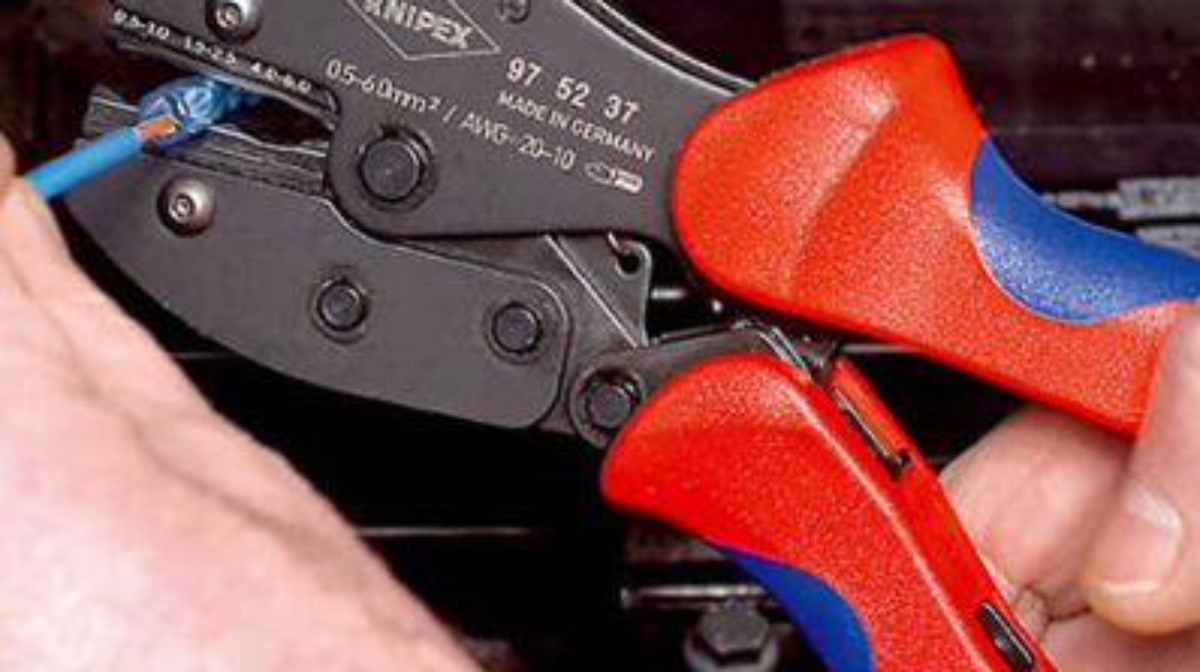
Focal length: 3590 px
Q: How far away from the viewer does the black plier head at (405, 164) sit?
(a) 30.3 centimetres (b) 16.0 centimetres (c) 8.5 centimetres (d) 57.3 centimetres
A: d
